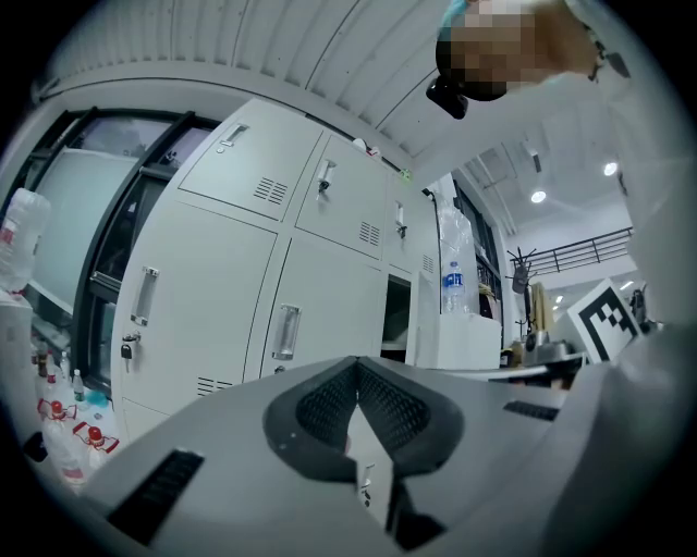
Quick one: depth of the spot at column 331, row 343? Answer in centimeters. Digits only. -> 34.9
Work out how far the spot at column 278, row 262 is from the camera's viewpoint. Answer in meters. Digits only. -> 0.326
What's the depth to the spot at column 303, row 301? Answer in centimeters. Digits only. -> 33.6
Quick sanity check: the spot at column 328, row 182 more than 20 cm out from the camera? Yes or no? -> Yes
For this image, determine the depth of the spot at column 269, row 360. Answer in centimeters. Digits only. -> 27.7
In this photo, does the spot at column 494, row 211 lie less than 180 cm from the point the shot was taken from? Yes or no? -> No
